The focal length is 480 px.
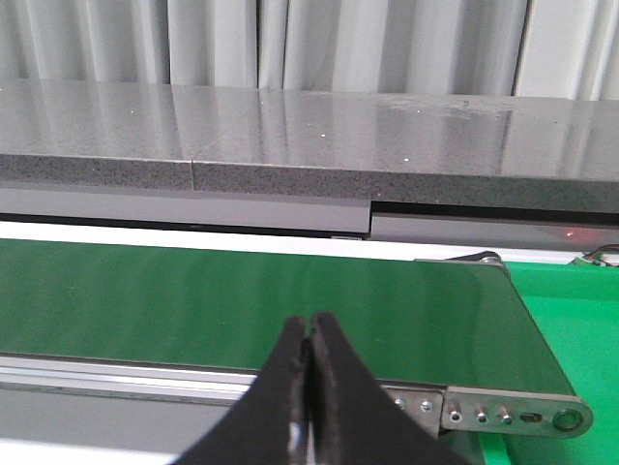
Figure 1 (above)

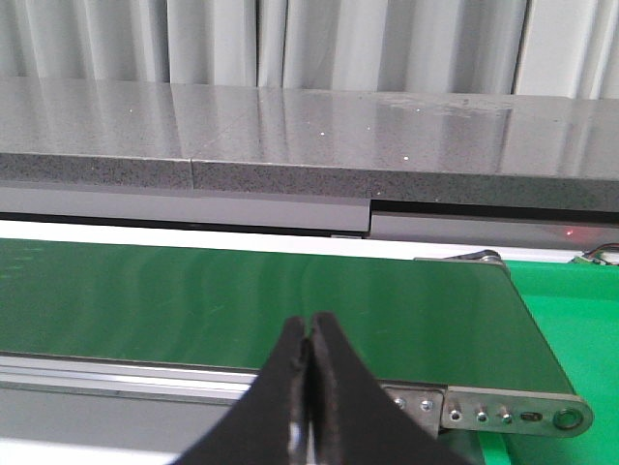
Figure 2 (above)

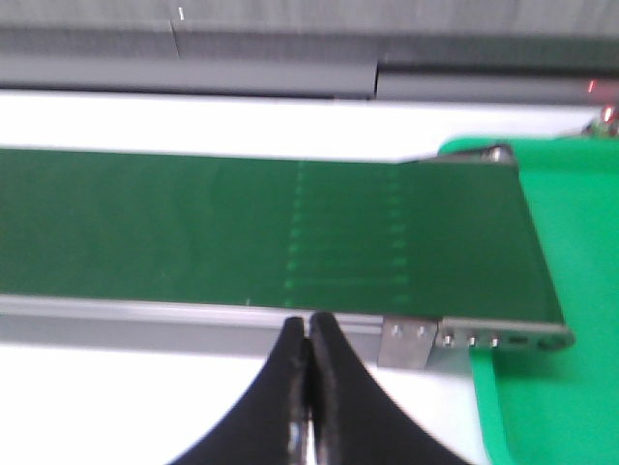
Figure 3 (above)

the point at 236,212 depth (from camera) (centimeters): 36
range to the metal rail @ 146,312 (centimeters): 31
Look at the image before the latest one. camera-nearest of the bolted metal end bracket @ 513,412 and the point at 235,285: bolted metal end bracket @ 513,412
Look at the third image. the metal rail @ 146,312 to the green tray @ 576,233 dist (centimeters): 36
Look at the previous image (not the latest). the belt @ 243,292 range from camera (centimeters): 36
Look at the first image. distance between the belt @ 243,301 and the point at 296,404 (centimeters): 28
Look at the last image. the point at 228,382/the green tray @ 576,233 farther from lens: green tray @ 576,233
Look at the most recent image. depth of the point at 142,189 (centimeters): 37
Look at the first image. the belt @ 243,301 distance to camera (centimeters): 35
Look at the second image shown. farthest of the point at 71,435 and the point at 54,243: point at 54,243
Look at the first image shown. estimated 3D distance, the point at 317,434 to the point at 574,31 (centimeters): 118
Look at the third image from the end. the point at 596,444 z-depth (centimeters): 32
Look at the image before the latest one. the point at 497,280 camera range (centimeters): 38
